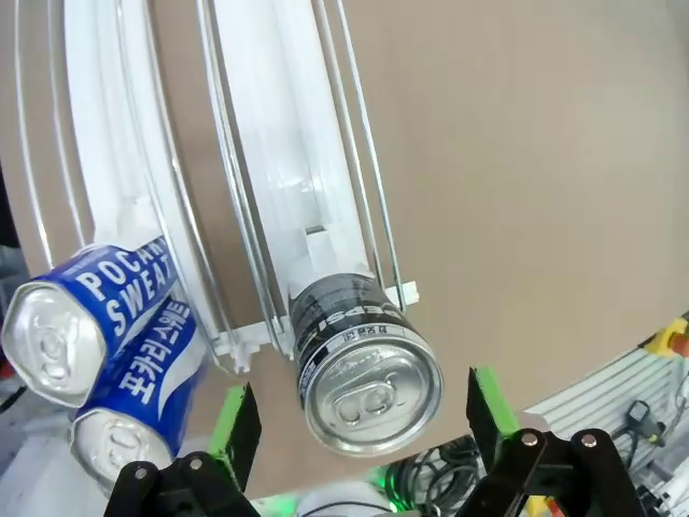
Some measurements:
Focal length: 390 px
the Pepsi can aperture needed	2.0 inches
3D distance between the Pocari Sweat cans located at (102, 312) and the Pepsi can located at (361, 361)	3.9 inches
